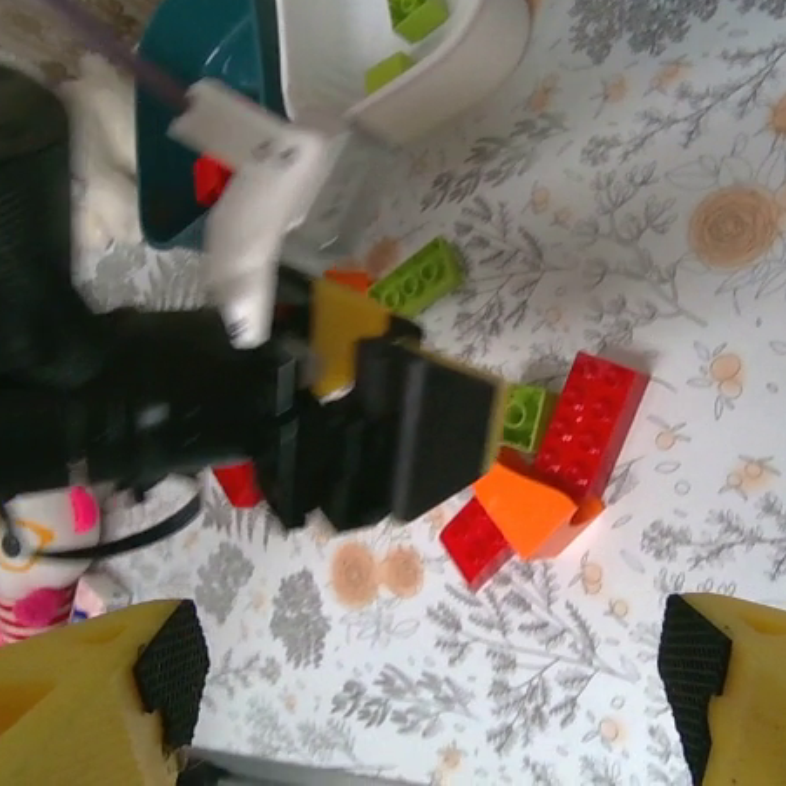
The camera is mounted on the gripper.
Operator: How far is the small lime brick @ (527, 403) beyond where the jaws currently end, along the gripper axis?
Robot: 23.2 centimeters
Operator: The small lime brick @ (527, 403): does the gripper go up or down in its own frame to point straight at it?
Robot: Down
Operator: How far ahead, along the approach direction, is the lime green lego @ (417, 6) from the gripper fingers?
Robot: 42.4 centimeters
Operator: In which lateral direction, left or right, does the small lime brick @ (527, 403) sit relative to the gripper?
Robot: Right
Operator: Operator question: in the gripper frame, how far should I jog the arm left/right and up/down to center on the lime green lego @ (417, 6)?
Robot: Left by 0.3 centimeters and up by 9.8 centimeters
